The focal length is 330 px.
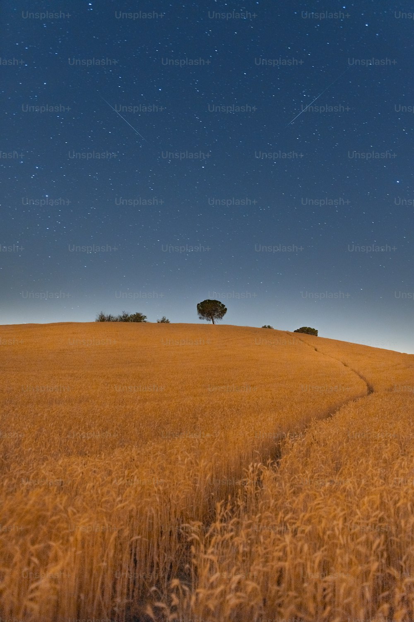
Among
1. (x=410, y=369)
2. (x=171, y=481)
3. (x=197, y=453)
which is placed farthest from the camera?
(x=410, y=369)

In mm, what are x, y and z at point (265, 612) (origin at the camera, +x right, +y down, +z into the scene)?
(502, 2580, 2807)

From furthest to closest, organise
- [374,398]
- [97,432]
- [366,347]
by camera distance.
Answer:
1. [366,347]
2. [374,398]
3. [97,432]

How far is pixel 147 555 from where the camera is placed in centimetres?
401

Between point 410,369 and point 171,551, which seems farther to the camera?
point 410,369

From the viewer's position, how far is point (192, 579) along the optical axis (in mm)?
3188

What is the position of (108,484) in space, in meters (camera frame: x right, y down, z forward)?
(-1.32, 2.33, 4.39)

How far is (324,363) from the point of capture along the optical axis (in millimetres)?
32531

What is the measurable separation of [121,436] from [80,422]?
204 centimetres

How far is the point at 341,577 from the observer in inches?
110

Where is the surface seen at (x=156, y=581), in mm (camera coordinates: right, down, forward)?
(-548, 2941, 3566)

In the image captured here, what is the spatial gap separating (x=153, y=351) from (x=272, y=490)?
3141 cm

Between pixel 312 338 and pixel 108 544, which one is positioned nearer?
pixel 108 544

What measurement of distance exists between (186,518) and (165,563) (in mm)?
868

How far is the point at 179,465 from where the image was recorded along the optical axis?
17.7 feet

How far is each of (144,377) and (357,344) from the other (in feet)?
165

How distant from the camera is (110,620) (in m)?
2.96

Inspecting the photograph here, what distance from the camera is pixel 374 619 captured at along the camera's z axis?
259cm

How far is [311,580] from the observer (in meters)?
2.72

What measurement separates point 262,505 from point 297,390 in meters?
13.6

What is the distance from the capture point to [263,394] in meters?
15.7

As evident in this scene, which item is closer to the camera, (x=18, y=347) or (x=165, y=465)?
(x=165, y=465)

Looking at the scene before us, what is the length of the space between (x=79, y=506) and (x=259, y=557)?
82.2 inches
